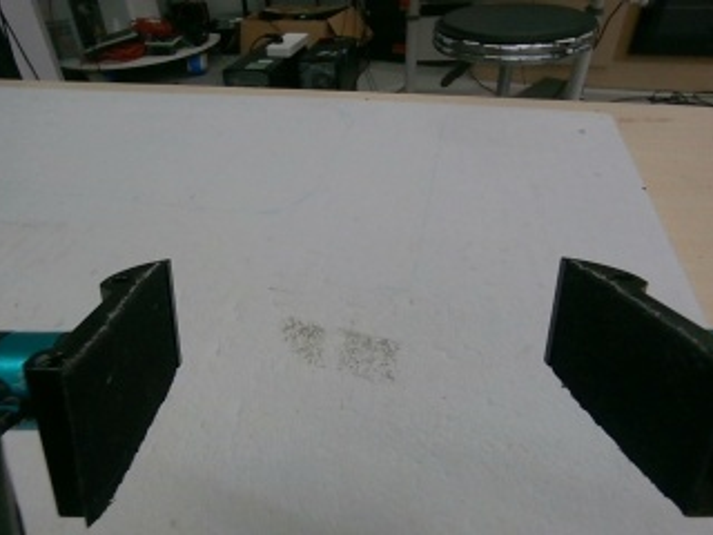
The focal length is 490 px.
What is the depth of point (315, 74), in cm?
168.4
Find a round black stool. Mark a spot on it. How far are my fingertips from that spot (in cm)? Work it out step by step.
Where the fingertips would meet: at (349, 295), depth ≈ 11.2 cm
Round black stool: at (504, 34), depth ≈ 89.7 cm
Ahead = object depth - fingertip depth = 89.7 - 11.2 = 78.5 cm
Right of the fingertips ≈ 35.1 cm
Down from the fingertips ≈ -43.9 cm
Total distance = sqrt(ahead^2 + right^2 + down^2) = sqrt(78.5^2 + 35.1^2 + (-43.9)^2) = 96.5 cm
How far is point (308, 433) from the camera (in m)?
0.168
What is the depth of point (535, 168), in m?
0.309
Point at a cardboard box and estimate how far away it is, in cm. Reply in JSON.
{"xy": [342, 25], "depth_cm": 245.9}
